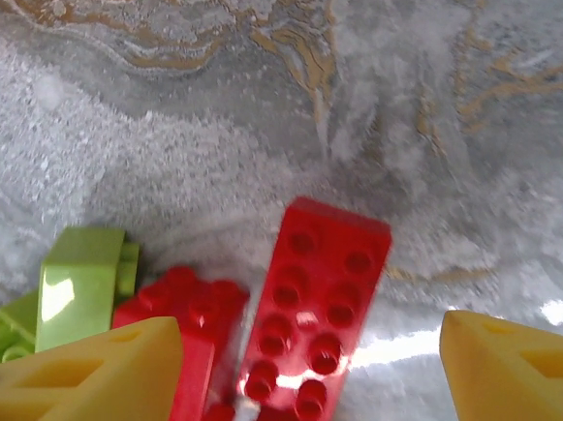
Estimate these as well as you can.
Suppose you trimmed away the left half of the picture. Would most of the lime green lego located at (88, 271) remain? Format: JSON
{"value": "no"}

After the wrist spins the camera 180 degrees about its viewing axis, where does the lime green lego located at (88, 271) appear, right or left? Format: JSON
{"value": "right"}

